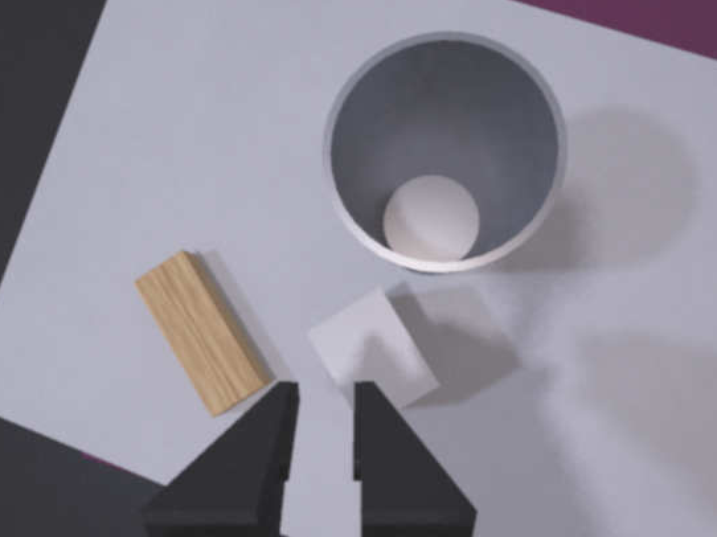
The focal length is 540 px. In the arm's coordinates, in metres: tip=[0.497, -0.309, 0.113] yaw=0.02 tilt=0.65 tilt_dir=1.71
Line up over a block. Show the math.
Block: at (372, 351)
Spot straight below the gripper: (359, 370)
Error right in the picture ~ 0.006 m
Error up in the picture ~ 0.009 m
Picture right, in the arm's axes = (cos(yaw), sin(yaw)) = (cos(0.02), sin(0.02)) = (1.000, 0.020)
Picture up, in the arm's axes = (-sin(yaw), cos(yaw)) = (-0.020, 1.000)
Move = error right * picture right + error up * picture up = 0.006 * (1.000, 0.020) + 0.009 * (-0.020, 1.000) = (0.006, 0.009) m
Target = tip + move = (0.497, -0.309) + (0.006, 0.009) = (0.503, -0.300) m
Distance to move = sqrt(0.006**2 + 0.009**2) = 0.011 m
Lined up before moving (within 0.02 m)? 0.011 < 0.02, so yes
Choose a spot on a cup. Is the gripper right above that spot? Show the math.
Cup: at (445, 151)
Spot straight below the gripper: (359, 370)
Error right in the picture ~ 0.039 m
Error up in the picture ~ 0.105 m
Picture right, in the arm's axes = (cos(yaw), sin(yaw)) = (cos(0.02), sin(0.02)) = (1.000, 0.020)
Picture up, in the arm's axes = (-sin(yaw), cos(yaw)) = (-0.020, 1.000)
Move = error right * picture right + error up * picture up = 0.039 * (1.000, 0.020) + 0.105 * (-0.020, 1.000) = (0.037, 0.106) m
Target = tip + move = (0.497, -0.309) + (0.037, 0.106) = (0.534, -0.203) m
Distance to move = sqrt(0.037**2 + 0.106**2) = 0.112 m
Lined up (within 0.02 m)? 0.112 >= 0.02, so no
